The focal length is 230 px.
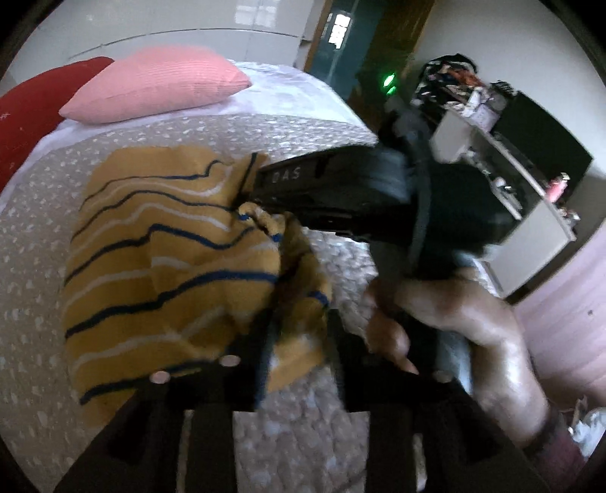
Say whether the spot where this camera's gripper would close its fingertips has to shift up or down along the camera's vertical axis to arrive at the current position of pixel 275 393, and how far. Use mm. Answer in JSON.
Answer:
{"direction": "down", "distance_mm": 64}

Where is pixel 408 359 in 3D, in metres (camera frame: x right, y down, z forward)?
(0.051, 0.049, 0.095)

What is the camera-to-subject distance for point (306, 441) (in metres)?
0.128

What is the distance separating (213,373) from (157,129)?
1.422 ft

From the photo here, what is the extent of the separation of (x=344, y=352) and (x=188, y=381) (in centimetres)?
6.2

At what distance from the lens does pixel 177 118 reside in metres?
0.354

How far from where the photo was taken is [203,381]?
0.225 feet

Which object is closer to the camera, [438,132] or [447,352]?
[447,352]

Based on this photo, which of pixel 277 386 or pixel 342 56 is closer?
pixel 277 386

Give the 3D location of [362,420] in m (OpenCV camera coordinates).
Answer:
(0.048, 0.129, 0.146)

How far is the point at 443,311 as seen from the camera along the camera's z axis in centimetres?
8.2

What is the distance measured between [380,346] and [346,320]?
0.316 feet

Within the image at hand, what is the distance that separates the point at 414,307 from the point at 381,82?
11.4 cm

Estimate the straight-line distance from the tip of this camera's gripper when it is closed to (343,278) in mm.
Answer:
103

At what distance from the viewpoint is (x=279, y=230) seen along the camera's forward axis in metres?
0.181

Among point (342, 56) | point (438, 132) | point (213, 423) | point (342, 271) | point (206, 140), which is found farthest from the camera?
point (342, 56)

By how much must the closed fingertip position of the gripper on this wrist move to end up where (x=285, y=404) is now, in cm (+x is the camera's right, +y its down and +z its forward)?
(-1.0, 7.2, 1.2)

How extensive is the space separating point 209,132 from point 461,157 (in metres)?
1.543

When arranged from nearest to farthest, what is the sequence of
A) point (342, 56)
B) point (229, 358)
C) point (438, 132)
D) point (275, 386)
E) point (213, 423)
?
point (213, 423) → point (229, 358) → point (275, 386) → point (438, 132) → point (342, 56)

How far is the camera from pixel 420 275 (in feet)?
0.317

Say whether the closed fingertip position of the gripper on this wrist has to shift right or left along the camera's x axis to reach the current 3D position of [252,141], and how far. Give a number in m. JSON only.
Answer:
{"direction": "left", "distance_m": 0.078}

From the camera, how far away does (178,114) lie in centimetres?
36.5

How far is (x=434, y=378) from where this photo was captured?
0.068 metres

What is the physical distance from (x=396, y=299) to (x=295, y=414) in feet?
0.368

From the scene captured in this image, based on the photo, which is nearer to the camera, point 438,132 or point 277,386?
point 277,386

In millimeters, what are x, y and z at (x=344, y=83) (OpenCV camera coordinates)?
(569, -2254, 2412)

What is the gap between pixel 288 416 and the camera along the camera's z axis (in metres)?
0.137
